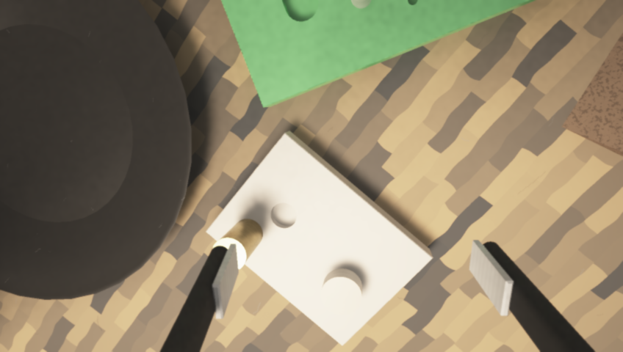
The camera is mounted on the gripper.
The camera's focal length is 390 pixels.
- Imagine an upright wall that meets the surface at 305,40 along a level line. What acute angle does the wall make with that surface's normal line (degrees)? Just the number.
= 0
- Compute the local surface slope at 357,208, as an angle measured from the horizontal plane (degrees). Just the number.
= 0
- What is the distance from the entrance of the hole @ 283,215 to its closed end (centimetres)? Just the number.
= 0.5
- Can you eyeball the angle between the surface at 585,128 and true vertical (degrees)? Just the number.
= 62
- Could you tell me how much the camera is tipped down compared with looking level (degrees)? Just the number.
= 76
